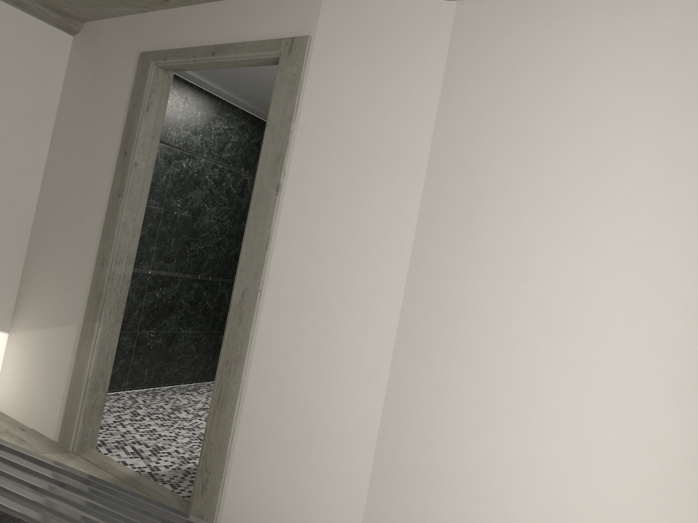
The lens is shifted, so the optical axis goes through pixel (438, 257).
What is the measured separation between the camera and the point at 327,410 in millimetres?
2753

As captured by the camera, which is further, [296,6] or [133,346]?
[133,346]

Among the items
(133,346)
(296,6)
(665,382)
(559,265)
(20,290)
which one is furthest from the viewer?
(133,346)

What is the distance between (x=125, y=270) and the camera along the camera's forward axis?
3.72 meters

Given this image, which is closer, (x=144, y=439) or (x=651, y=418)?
(x=651, y=418)

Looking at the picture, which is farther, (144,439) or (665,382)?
(144,439)

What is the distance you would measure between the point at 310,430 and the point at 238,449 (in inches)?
16.6

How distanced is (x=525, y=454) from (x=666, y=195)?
111 cm

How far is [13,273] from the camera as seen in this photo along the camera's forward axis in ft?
13.7

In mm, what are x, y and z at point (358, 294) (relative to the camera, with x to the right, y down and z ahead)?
(-369, 174, 2765)

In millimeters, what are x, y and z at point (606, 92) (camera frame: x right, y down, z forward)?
(657, -642, 2327)

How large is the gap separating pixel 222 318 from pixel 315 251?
3749mm

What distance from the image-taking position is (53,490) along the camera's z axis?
1793 millimetres

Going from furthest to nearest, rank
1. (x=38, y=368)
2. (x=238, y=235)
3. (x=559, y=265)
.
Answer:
1. (x=238, y=235)
2. (x=38, y=368)
3. (x=559, y=265)

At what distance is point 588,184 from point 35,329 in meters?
3.79

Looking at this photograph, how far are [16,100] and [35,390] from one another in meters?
1.95

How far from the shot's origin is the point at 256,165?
6318 millimetres

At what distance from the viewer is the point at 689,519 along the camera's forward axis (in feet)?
6.47

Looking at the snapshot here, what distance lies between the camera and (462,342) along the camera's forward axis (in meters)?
2.50

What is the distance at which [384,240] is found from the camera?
2750mm

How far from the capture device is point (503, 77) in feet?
8.44

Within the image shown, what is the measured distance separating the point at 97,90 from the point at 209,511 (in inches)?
114

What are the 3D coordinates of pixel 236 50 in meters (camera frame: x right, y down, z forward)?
(-1.12, -1.15, 3.31)
